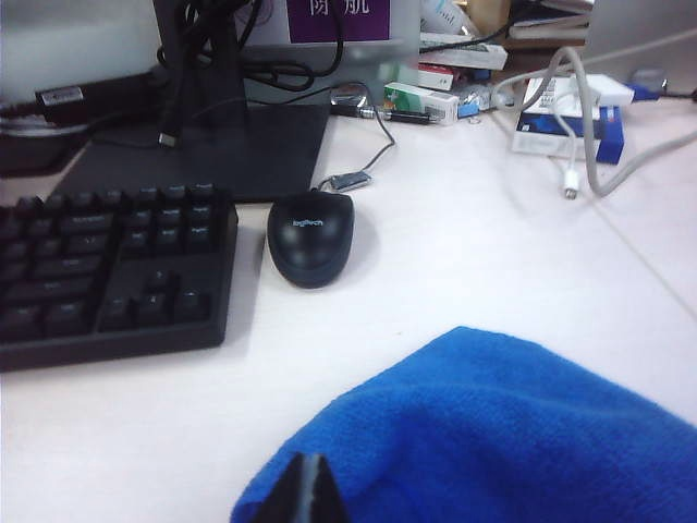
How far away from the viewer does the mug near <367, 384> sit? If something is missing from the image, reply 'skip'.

skip

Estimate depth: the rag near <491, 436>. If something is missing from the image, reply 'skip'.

16.6 centimeters

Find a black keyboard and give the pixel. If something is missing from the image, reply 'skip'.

<108, 267>

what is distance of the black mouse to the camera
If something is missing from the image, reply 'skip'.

32.4 centimeters

